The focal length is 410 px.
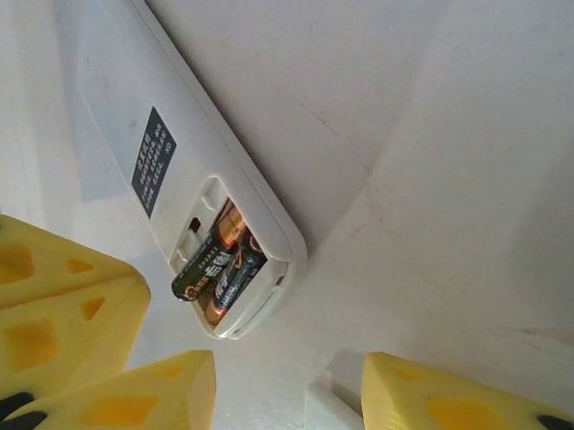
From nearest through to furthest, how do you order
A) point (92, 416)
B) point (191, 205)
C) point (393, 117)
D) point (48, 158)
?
1. point (92, 416)
2. point (393, 117)
3. point (191, 205)
4. point (48, 158)

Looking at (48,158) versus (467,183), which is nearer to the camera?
(467,183)

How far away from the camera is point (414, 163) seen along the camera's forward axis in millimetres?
86

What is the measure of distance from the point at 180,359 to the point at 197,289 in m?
0.048

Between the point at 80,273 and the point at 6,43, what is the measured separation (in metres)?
0.334

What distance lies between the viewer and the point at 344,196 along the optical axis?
0.332ft

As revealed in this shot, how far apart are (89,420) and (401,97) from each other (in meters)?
0.083

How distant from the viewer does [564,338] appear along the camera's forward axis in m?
0.071

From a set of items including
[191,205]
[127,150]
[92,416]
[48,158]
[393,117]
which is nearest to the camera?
[92,416]

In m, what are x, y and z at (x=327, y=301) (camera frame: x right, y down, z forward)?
(0.011, 0.024, 0.113)

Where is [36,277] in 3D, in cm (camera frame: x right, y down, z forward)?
(-6.2, 1.6, 10.0)

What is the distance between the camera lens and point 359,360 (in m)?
0.109

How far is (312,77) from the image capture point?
3.99 inches

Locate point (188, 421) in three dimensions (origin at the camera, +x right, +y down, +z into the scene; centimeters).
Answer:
(-1.7, 3.6, 7.0)

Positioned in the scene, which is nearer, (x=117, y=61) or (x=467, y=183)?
(x=467, y=183)

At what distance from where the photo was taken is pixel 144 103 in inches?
5.13

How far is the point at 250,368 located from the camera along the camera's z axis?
0.495 ft

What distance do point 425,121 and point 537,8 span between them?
25mm

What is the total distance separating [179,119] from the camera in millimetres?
117

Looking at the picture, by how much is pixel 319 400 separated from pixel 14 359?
3.15 inches

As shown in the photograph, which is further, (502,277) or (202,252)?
(202,252)

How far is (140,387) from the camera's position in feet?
0.231

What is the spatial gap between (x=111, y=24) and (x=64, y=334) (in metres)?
0.103
